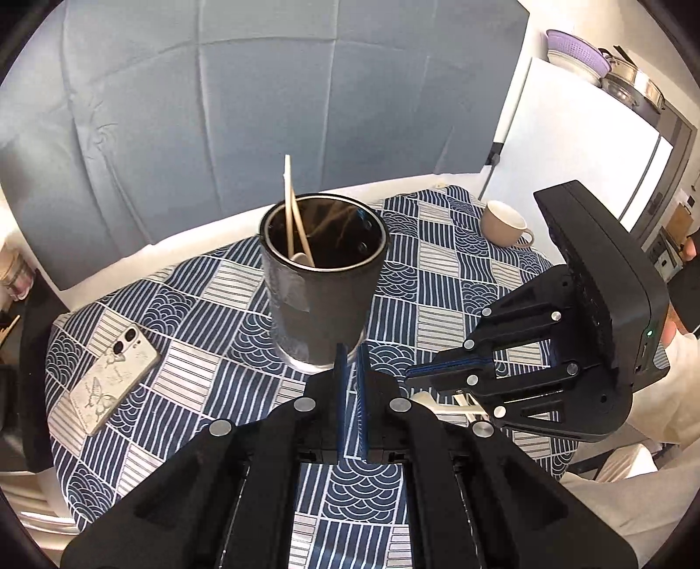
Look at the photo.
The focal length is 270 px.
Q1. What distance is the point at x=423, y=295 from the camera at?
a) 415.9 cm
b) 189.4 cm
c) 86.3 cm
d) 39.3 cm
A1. d

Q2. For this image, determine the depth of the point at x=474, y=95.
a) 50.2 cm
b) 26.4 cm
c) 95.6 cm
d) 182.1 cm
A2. a

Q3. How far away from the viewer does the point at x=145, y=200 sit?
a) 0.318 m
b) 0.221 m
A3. a

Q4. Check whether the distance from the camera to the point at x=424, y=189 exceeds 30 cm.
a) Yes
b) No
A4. a

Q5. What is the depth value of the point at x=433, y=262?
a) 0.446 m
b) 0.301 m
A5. a

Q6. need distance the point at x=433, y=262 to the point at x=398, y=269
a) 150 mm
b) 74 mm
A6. b

